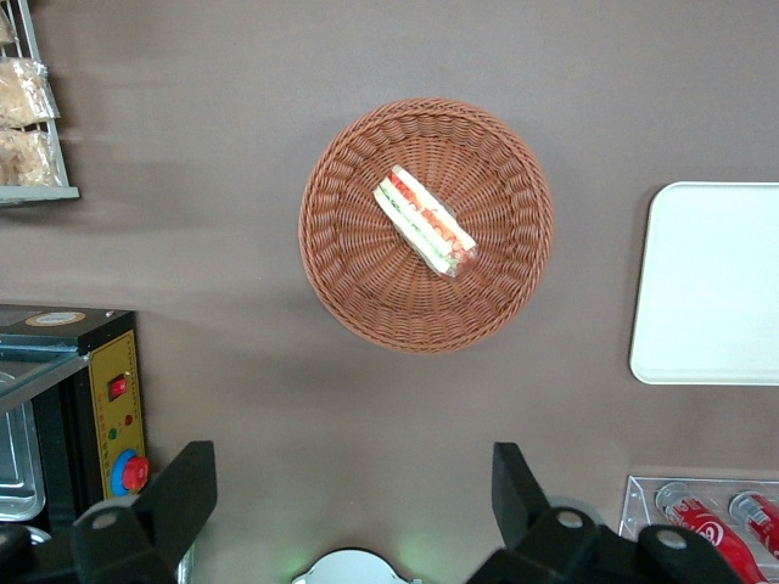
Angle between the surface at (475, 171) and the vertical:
88 degrees
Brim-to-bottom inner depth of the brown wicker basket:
45 millimeters
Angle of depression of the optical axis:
77 degrees
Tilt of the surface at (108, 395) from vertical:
1 degree
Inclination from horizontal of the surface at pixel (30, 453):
26 degrees
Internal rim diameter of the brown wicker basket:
273 millimeters
